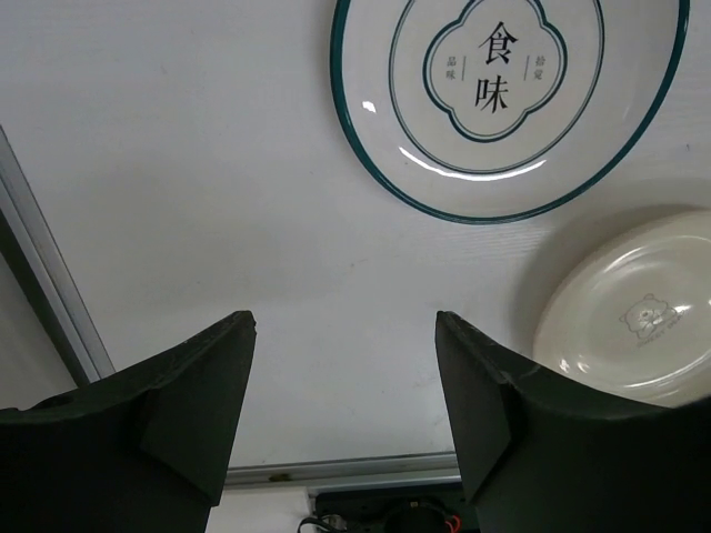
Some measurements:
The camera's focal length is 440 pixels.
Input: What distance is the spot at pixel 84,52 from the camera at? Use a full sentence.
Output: From where the picture was taken, the spot at pixel 84,52 is about 9.1 inches away.
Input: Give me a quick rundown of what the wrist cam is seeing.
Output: The camera looks down at a white tabletop with metal edging, and two dark gripper fingers come in from the bottom corners. A white plate with a green rim and Chinese characters is at the top, and a cream dish with a small cartoon animal print is at the right. Some dark hardware with wires shows below the table edge.
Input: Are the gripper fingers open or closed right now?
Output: Open
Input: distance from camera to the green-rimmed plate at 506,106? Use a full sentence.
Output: The green-rimmed plate at 506,106 is at a depth of 9.8 inches.
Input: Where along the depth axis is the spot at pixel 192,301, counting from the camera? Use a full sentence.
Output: The distance from the camera to the spot at pixel 192,301 is 12.3 inches.
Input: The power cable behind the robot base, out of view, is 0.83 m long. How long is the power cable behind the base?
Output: 0.83 m
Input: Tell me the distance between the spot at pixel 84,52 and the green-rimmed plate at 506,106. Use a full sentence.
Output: The straight-line distance between the spot at pixel 84,52 and the green-rimmed plate at 506,106 is 9.2 inches.
